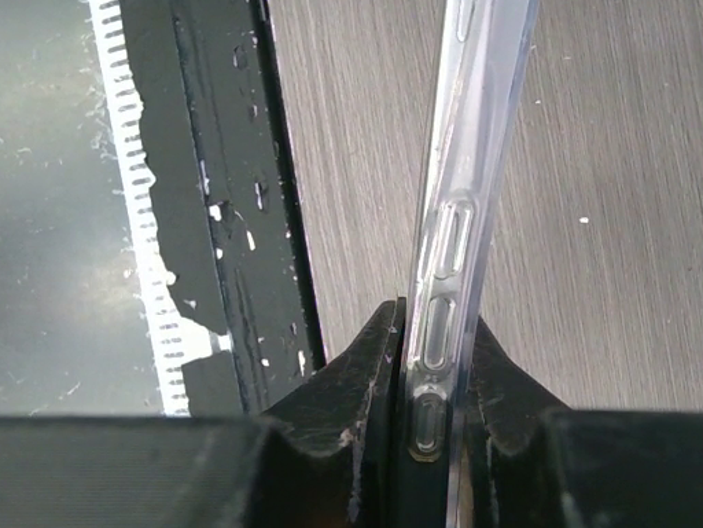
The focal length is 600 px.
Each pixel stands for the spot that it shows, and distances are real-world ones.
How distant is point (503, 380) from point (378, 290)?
32.1 cm

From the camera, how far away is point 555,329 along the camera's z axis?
374 millimetres

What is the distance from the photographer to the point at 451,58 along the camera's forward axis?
90mm

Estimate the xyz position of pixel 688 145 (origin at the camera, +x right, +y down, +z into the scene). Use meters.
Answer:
(0.206, -0.073, 0.334)

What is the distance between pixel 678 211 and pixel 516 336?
0.425 feet

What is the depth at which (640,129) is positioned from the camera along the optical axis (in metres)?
0.344

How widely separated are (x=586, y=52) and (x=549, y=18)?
0.032 m

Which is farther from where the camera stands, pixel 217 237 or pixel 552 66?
pixel 217 237

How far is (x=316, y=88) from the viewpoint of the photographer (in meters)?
0.416

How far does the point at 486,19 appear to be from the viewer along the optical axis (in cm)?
8.9

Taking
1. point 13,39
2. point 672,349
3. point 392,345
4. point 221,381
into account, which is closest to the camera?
point 392,345

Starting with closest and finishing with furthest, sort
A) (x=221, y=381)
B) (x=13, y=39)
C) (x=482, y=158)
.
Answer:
(x=482, y=158) < (x=221, y=381) < (x=13, y=39)

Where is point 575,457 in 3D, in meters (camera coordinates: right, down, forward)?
(0.013, 0.012, 0.034)

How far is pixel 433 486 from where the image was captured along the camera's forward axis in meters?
0.092

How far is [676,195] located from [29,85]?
48.1 centimetres

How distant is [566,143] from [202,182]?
0.850 feet

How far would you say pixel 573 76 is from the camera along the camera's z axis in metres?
0.355

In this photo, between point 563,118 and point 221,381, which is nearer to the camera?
point 563,118

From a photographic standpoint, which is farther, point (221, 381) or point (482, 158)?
point (221, 381)

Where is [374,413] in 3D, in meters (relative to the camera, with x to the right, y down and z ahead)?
(0.004, 0.021, 0.085)

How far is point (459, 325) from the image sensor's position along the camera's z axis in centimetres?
9.3

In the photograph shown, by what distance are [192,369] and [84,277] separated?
11.4cm

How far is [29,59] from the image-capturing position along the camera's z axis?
0.492 metres
